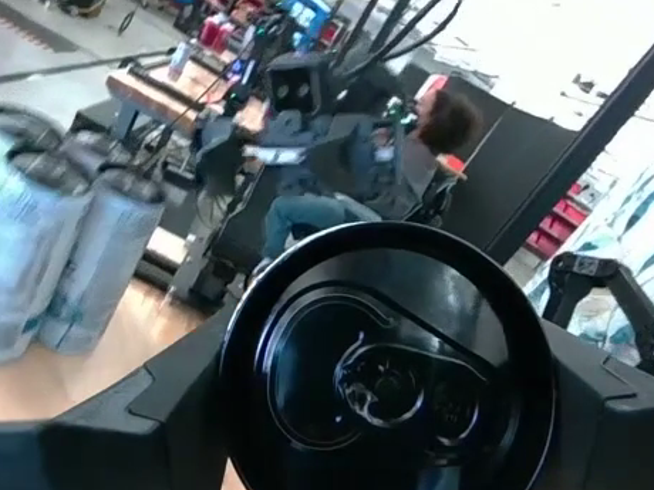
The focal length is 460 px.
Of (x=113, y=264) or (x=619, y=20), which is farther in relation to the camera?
(x=619, y=20)

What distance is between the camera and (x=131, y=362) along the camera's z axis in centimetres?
39.9

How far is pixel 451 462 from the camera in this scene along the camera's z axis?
0.075 m

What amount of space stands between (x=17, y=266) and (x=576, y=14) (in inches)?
214.65

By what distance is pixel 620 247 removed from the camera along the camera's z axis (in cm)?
236.3

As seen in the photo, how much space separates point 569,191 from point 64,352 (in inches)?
26.79

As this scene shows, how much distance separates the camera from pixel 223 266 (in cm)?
74.4

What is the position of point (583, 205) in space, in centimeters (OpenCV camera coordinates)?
(335.1, -52.0, 609.9)

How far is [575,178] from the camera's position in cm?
68.2

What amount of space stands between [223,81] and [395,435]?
2255 mm

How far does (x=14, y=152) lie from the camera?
0.281m

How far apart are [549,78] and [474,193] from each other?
6.263ft

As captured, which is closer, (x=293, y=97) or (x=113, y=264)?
(x=113, y=264)

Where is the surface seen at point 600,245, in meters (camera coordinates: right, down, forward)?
(1.488, 0.000, 2.536)

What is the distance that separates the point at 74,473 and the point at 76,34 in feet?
18.584

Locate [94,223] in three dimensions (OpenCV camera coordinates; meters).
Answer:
(-0.162, -0.015, 0.315)

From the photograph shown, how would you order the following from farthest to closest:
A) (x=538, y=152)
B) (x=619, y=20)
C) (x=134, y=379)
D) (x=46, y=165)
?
1. (x=619, y=20)
2. (x=538, y=152)
3. (x=46, y=165)
4. (x=134, y=379)

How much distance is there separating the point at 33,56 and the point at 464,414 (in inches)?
179.84

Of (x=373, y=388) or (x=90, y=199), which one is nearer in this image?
(x=373, y=388)

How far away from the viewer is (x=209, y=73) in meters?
2.100

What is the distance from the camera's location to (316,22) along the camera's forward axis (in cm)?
308.6

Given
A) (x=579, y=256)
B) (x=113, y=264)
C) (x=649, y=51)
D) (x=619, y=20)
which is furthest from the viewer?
(x=619, y=20)

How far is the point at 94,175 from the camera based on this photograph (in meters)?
0.313
